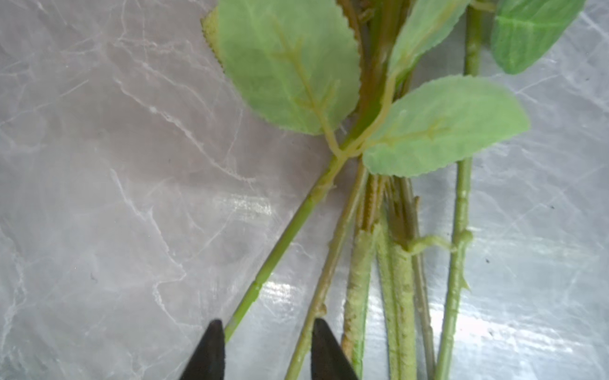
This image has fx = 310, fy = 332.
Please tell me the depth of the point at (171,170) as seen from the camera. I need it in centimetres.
around 15.1 centimetres
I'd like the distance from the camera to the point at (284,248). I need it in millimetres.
around 152 millimetres
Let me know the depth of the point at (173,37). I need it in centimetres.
around 13.6 centimetres
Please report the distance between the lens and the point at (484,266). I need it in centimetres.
around 15.0 centimetres
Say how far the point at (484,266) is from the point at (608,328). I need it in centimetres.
around 5.4 centimetres
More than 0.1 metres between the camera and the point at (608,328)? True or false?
true
